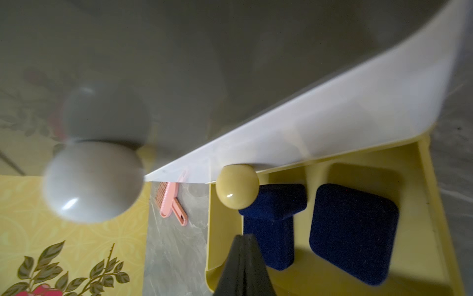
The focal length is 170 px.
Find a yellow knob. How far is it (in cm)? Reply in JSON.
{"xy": [237, 184], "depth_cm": 10.5}
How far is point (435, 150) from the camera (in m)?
0.12
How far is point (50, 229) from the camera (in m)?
0.45
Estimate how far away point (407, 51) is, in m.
0.03
